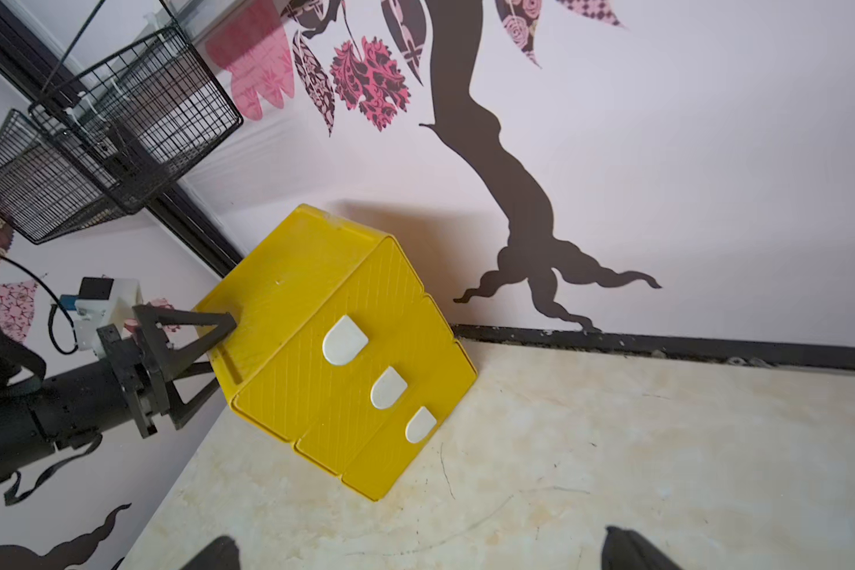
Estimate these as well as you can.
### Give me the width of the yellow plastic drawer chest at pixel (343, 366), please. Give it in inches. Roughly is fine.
around 7 inches

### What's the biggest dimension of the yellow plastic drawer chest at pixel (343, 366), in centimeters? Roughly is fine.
around 29 centimeters

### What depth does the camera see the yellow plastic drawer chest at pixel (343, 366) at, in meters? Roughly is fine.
around 0.35 meters

